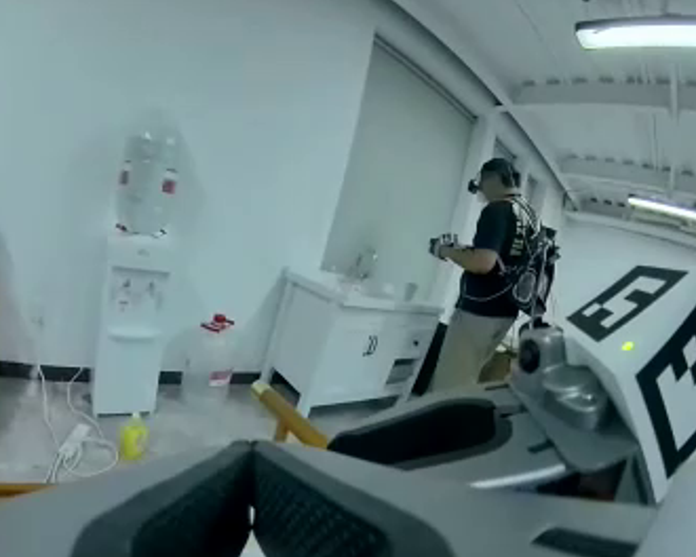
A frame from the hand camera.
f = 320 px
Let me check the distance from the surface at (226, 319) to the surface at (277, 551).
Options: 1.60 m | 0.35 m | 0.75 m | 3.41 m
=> 1.60 m
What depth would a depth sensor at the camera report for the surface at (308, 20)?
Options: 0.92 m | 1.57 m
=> 1.57 m
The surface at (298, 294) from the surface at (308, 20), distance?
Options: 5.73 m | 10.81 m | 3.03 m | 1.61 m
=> 1.61 m
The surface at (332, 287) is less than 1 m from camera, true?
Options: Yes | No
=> No
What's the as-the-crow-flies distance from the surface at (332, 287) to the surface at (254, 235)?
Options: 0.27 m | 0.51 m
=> 0.51 m
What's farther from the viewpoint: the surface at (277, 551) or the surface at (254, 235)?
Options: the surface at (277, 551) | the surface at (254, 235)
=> the surface at (254, 235)
